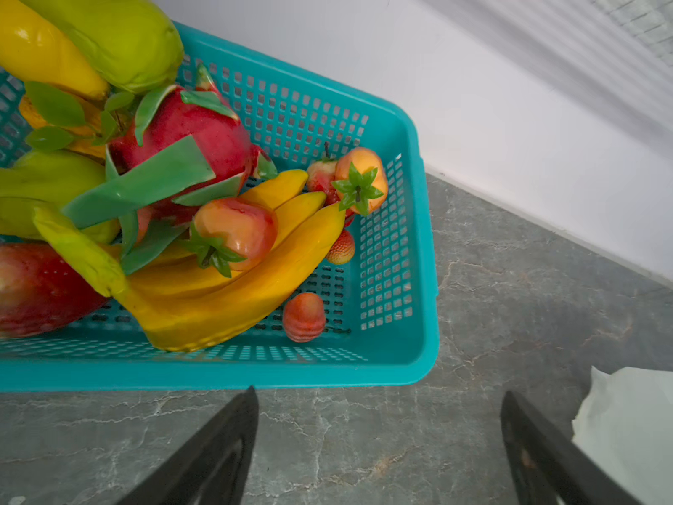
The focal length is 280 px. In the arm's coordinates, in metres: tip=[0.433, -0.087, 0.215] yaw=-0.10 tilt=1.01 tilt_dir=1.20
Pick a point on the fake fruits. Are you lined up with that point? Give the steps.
Fake fruits: pixel (226, 228)
Spot straight below the gripper: (282, 413)
Gap right in the image ≈ -0.068 m
Gap up in the image ≈ 0.111 m
Image right, in the arm's axes = (cos(yaw), sin(yaw)) = (cos(-0.10), sin(-0.10)) = (0.995, -0.100)
Image up, in the arm's axes = (-sin(yaw), cos(yaw)) = (0.100, 0.995)
Move = gap right × image right + gap up × image up = -0.068 × (0.995, -0.100) + 0.111 × (0.100, 0.995) = (-0.057, 0.117) m
Target = tip + move = (0.433, -0.087) + (-0.057, 0.117) = (0.376, 0.030) m
Distance to move = √((-0.057)² + 0.117²) = 0.130 m
Lined up (within 0.02 m)? 0.130 ≥ 0.02, so no
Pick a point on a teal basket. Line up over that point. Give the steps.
Teal basket: pixel (418, 270)
Spot straight below the gripper: (282, 413)
Gap right in the image ≈ 0.085 m
Gap up in the image ≈ 0.099 m
Image right, in the arm's axes = (cos(yaw), sin(yaw)) = (cos(-0.10), sin(-0.10)) = (0.995, -0.100)
Image up, in the arm's axes = (-sin(yaw), cos(yaw)) = (0.100, 0.995)
Move = gap right × image right + gap up × image up = 0.085 × (0.995, -0.100) + 0.099 × (0.100, 0.995) = (0.094, 0.090) m
Target = tip + move = (0.433, -0.087) + (0.094, 0.090) = (0.527, 0.003) m
Distance to move = √(0.094² + 0.090²) = 0.130 m
Lined up before the move (within 0.02 m)? 0.130 ≥ 0.02, so no
